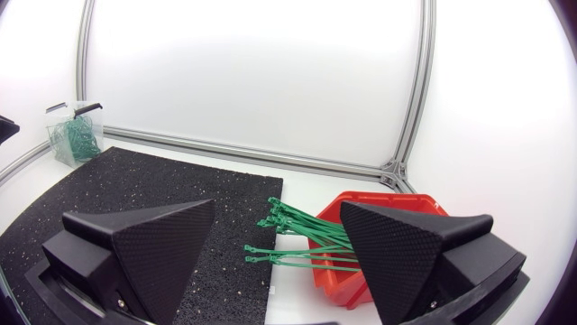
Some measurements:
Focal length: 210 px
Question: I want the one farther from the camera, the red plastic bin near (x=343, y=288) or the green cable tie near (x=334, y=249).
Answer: The green cable tie

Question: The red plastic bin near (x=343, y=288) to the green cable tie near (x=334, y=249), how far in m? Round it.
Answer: 0.07 metres

